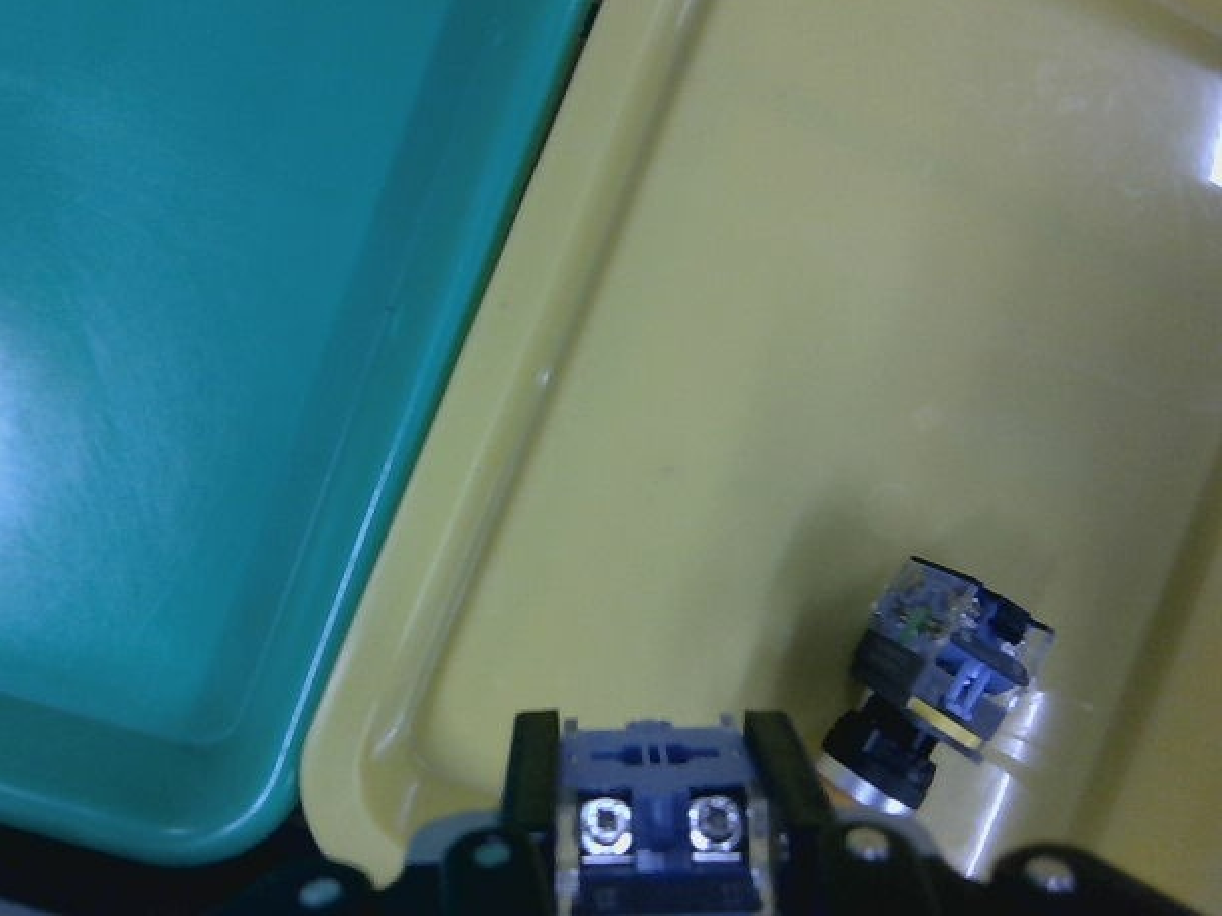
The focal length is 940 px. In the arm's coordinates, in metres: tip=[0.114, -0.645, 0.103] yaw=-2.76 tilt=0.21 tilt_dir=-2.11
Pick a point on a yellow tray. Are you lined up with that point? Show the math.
Yellow tray: pixel (852, 296)
Going straight down, the gripper lands at: (650, 769)
Offset right in the image ≈ 0.084 m
Offset up in the image ≈ 0.097 m
Image right, in the arm's axes = (cos(yaw), sin(yaw)) = (cos(-2.76), sin(-2.76)) = (-0.928, -0.372)
Image up, in the arm's axes = (-sin(yaw), cos(yaw)) = (0.372, -0.928)
Move = offset right × image right + offset up × image up = 0.084 × (-0.928, -0.372) + 0.097 × (0.372, -0.928) = (-0.042, -0.121) m
New position = tip + move = (0.114, -0.645) + (-0.042, -0.121) = (0.072, -0.766) m
Distance to move = √((-0.042)² + (-0.121)²) = 0.128 m
Lined up (within 0.02 m)? 0.128 ≥ 0.02, so no
